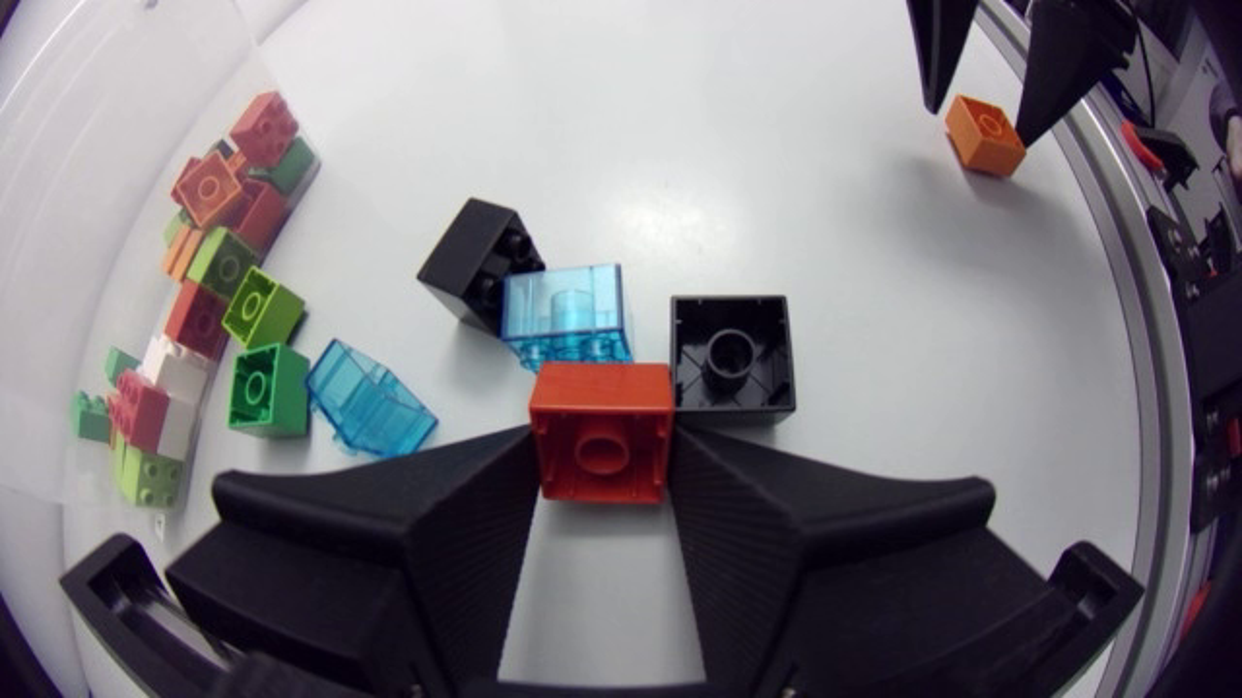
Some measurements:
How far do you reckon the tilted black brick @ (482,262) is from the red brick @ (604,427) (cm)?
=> about 5.9 cm
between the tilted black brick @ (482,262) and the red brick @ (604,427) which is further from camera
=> the tilted black brick
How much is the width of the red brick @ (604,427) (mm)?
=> about 31 mm
